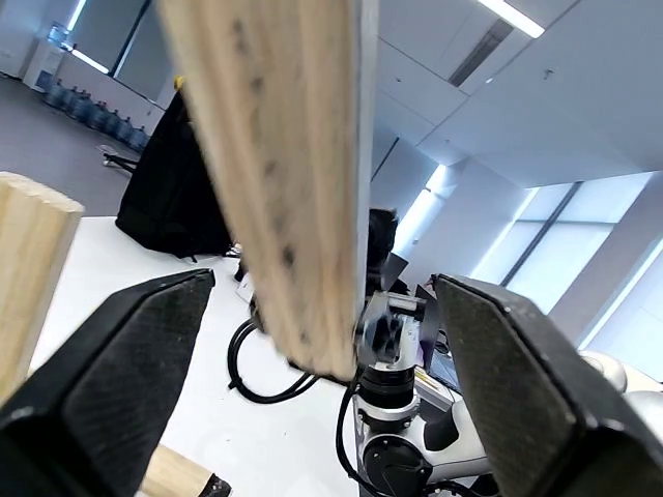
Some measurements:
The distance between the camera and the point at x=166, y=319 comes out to 3.0 inches.
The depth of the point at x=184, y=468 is 12.0 inches.
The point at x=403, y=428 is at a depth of 13.3 inches.
